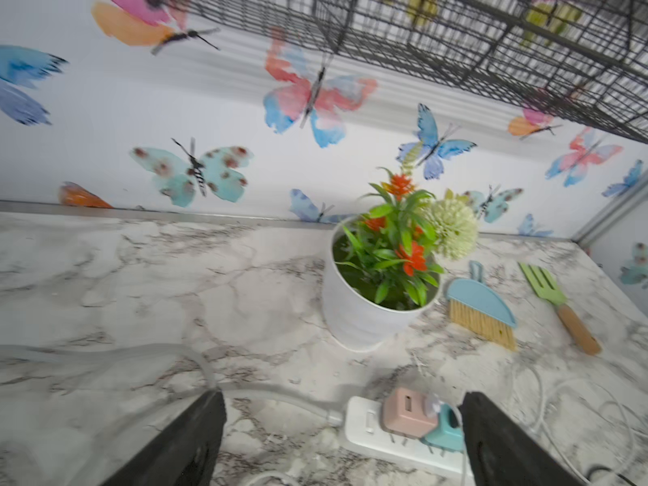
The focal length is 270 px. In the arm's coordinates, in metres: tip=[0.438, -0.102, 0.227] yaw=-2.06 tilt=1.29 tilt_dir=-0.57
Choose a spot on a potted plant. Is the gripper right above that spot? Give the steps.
Potted plant: at (381, 272)
Where the gripper would land: below the picture
Offset right in the picture ≈ 0.062 m
Offset up in the picture ≈ 0.136 m
Picture right, in the arm's axes = (cos(yaw), sin(yaw)) = (cos(-2.06), sin(-2.06)) = (-0.470, -0.883)
Picture up, in the arm's axes = (-sin(yaw), cos(yaw)) = (0.883, -0.470)
Move = offset right · picture right + offset up · picture up = 0.062 · (-0.470, -0.883) + 0.136 · (0.883, -0.470) = (0.091, -0.119) m
Goal = tip + move = (0.438, -0.102) + (0.091, -0.119) = (0.529, -0.221) m
Length of the move = √(0.091² + (-0.119)²) = 0.150 m
Lined up (within 0.02 m)? 0.150 ≥ 0.02, so no
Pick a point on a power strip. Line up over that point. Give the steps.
Power strip: at (365, 438)
Where the gripper would land: below the picture
Offset right in the picture ≈ 0.080 m
Offset up in the picture ≈ 0.038 m
Picture right, in the arm's axes = (cos(yaw), sin(yaw)) = (cos(-2.06), sin(-2.06)) = (-0.470, -0.883)
Picture up, in the arm's axes = (-sin(yaw), cos(yaw)) = (0.883, -0.470)
Move = offset right · picture right + offset up · picture up = 0.080 · (-0.470, -0.883) + 0.038 · (0.883, -0.470) = (-0.004, -0.089) m
Goal = tip + move = (0.438, -0.102) + (-0.004, -0.089) = (0.434, -0.191) m
Length of the move = √((-0.004)² + (-0.089)²) = 0.089 m
Already lined up (within 0.02 m)? 0.089 ≥ 0.02, so no
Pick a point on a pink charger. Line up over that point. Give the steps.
Pink charger: at (406, 419)
Where the gripper would land: below the picture
Offset right in the picture ≈ 0.105 m
Offset up in the picture ≈ 0.045 m
Picture right, in the arm's axes = (cos(yaw), sin(yaw)) = (cos(-2.06), sin(-2.06)) = (-0.470, -0.883)
Picture up, in the arm's axes = (-sin(yaw), cos(yaw)) = (0.883, -0.470)
Move = offset right · picture right + offset up · picture up = 0.105 · (-0.470, -0.883) + 0.045 · (0.883, -0.470) = (-0.010, -0.114) m
Goal = tip + move = (0.438, -0.102) + (-0.010, -0.114) = (0.428, -0.216) m
Length of the move = √((-0.010)² + (-0.114)²) = 0.114 m
Already lined up (within 0.02 m)? 0.114 ≥ 0.02, so no
